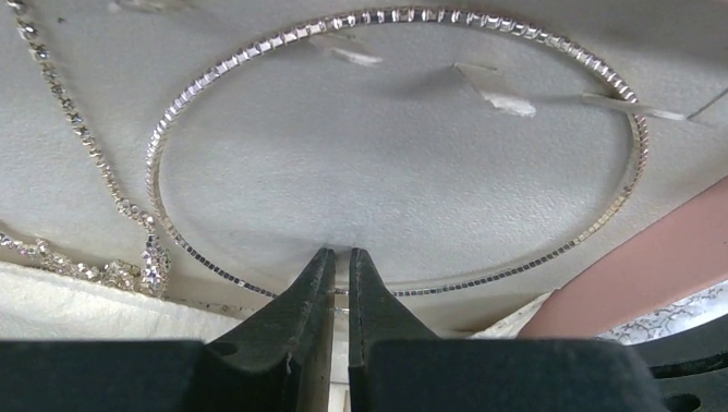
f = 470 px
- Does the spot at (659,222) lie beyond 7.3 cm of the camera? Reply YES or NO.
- YES
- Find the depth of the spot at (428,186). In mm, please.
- 121 mm
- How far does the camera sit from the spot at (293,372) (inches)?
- 2.4 in
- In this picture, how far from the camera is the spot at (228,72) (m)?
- 0.090 m
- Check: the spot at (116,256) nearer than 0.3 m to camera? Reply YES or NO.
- YES
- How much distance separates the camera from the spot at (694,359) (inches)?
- 5.6 in
